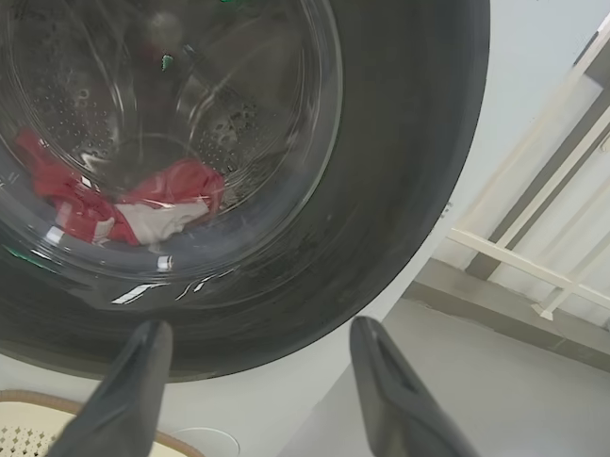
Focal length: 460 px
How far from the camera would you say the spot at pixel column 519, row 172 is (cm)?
I'd say 156.3 centimeters.
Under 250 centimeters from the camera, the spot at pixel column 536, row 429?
Yes.
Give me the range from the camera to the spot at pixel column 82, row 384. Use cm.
45.0 centimeters, roughly.
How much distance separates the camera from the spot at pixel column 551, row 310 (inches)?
Close to 69.0 inches.
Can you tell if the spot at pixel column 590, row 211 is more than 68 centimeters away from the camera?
Yes.
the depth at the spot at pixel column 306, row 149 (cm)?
Around 38.9 centimeters.
